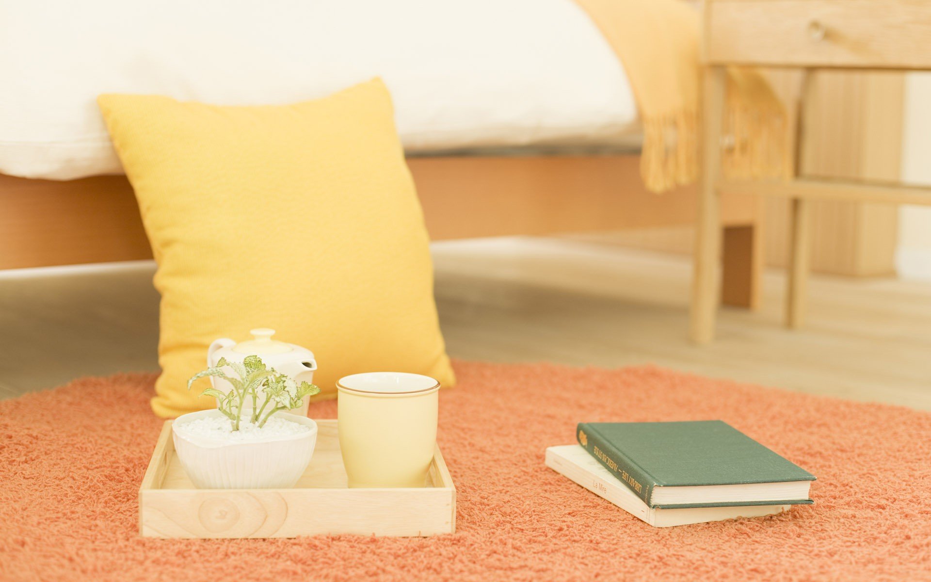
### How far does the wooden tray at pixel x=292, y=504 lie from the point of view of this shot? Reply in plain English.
From where the picture was taken, the wooden tray at pixel x=292, y=504 is about 1293 mm away.

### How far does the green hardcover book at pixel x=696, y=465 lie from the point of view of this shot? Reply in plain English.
From where the picture was taken, the green hardcover book at pixel x=696, y=465 is about 1383 mm away.

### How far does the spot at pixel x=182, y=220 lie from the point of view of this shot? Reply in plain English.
From where the picture was taken, the spot at pixel x=182, y=220 is about 1646 mm away.

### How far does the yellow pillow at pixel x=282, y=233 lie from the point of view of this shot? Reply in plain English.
From where the picture was taken, the yellow pillow at pixel x=282, y=233 is about 1678 mm away.

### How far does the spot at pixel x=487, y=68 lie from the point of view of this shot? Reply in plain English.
From where the picture was taken, the spot at pixel x=487, y=68 is about 2038 mm away.

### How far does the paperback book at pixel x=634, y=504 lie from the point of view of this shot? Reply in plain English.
From where the picture was taken, the paperback book at pixel x=634, y=504 is about 1377 mm away.

